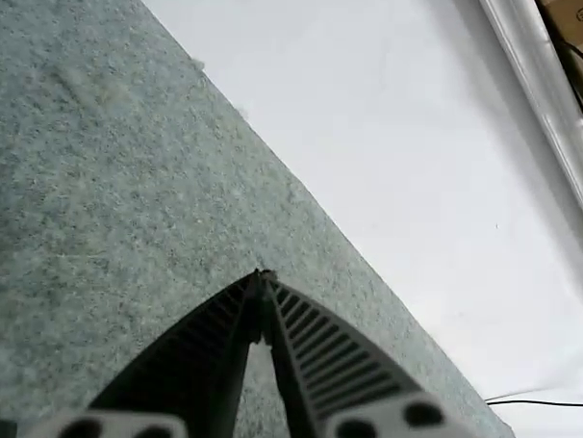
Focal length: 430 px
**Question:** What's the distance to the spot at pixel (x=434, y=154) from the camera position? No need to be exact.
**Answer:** 0.46 m.

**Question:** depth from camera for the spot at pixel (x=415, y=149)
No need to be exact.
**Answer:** It's 0.46 m away.

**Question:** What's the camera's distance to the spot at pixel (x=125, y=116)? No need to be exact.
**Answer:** It's 0.30 m away.

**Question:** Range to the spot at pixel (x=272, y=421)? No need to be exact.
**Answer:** It's roughly 0.28 m from the lens.

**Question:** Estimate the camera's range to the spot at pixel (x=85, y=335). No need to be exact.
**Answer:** That's 0.20 m.

